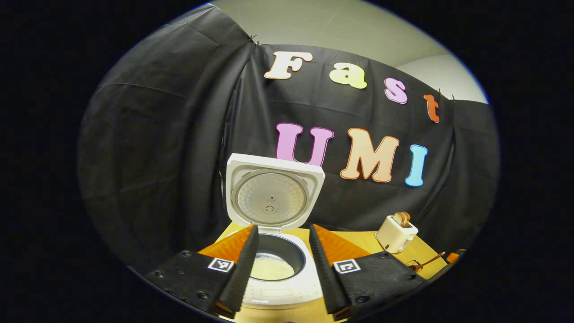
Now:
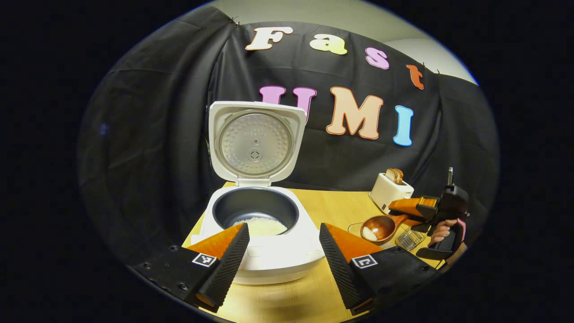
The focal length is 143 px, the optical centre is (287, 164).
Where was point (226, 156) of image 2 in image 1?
[241, 207]
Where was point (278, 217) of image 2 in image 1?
[285, 259]
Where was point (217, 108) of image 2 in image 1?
[235, 164]
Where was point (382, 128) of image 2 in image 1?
[395, 169]
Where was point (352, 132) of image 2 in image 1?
[366, 176]
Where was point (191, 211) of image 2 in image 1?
[199, 237]
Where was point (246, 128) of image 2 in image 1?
[263, 185]
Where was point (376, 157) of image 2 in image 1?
[386, 198]
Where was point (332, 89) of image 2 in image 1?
[350, 131]
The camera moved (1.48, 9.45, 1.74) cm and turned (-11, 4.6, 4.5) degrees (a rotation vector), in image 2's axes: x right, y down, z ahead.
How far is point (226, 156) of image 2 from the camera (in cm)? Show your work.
In image 1: (241, 207)
Lens distortion: too large to triangulate
Estimated depth ≈ 34.1 cm
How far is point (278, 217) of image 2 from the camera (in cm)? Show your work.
In image 1: (285, 259)
Lens distortion: too large to triangulate
Estimated depth ≈ 40.5 cm
